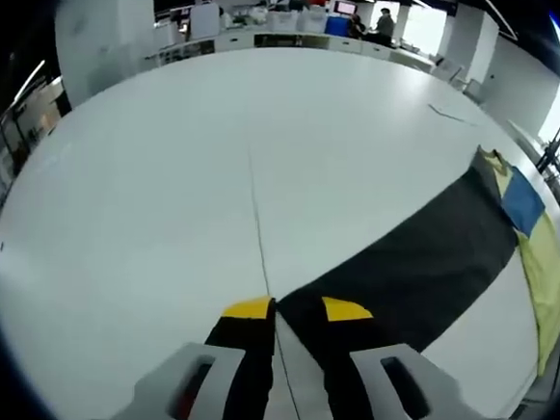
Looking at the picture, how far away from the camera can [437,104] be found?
1.267 feet

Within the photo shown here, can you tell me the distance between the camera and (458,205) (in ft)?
0.554

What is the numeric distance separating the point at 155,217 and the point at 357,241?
0.560 ft

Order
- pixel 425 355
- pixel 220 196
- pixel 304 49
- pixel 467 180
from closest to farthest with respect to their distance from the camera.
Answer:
pixel 425 355 → pixel 220 196 → pixel 467 180 → pixel 304 49

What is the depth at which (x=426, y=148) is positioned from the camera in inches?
9.12

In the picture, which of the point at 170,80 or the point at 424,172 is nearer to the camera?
the point at 424,172

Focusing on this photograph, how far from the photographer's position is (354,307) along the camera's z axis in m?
0.089

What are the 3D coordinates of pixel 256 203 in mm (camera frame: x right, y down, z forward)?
(-19, -5, 167)

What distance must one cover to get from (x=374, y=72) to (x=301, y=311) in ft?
2.203

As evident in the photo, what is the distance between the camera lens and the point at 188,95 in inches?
12.58

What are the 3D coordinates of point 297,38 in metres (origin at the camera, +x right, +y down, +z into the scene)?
(0.194, -2.536, 2.211)

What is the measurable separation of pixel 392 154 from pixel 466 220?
12.2 cm

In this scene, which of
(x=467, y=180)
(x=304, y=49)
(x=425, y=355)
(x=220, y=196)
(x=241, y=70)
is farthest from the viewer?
(x=304, y=49)

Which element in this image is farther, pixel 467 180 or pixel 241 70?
pixel 241 70

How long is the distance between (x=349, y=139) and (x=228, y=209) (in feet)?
0.540

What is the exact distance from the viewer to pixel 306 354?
0.327 ft

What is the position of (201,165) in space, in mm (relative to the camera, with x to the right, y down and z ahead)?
(-81, -46, 196)

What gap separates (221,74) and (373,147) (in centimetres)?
39.7

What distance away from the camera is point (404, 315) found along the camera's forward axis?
10.9cm

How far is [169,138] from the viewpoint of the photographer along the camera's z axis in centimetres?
23.1

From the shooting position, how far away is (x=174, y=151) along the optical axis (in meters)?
0.212

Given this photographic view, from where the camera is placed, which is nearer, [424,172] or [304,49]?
[424,172]

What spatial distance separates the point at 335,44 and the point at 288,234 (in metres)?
2.365
